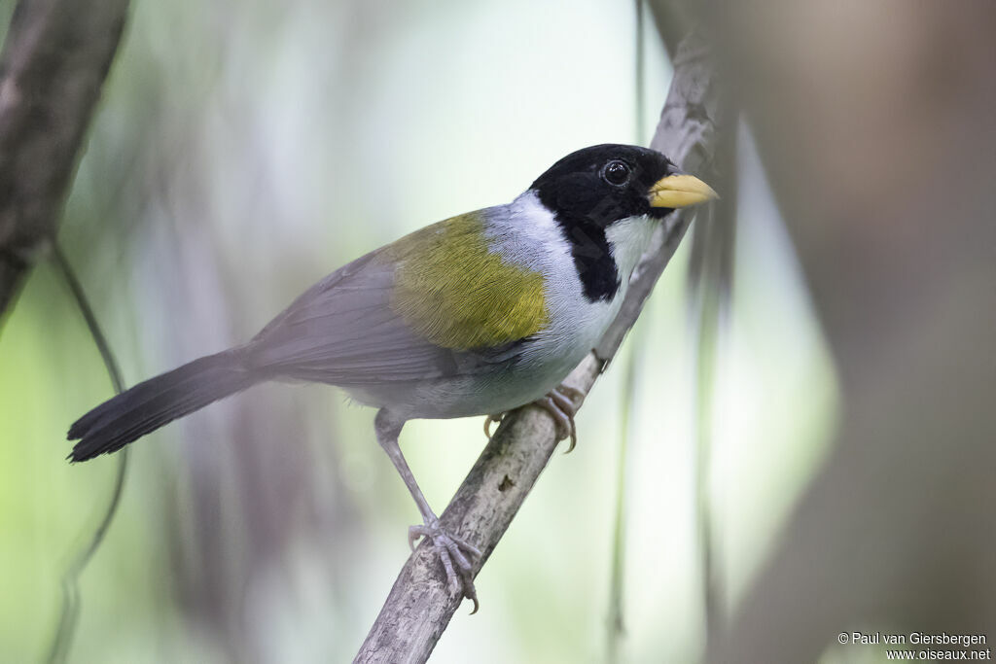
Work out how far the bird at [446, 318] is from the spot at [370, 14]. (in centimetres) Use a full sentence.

A straight line from the bird at [446, 318] to the spot at [370, 14] would be 6.4 cm long.

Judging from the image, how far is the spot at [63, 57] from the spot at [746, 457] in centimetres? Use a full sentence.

Going straight from the spot at [63, 57] to the spot at [746, 457] covers 16.1 cm.

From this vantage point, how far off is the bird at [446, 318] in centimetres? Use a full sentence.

Along the camera's viewing axis, the bird at [446, 318] is 21.2 cm out.

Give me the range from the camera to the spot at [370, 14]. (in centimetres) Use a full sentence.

The range from the camera to the spot at [370, 14] is 20.6 cm.

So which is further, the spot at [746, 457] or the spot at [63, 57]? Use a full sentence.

In terms of distance to the camera, between the spot at [746, 457] and the spot at [63, 57] the larger belongs to the spot at [746, 457].

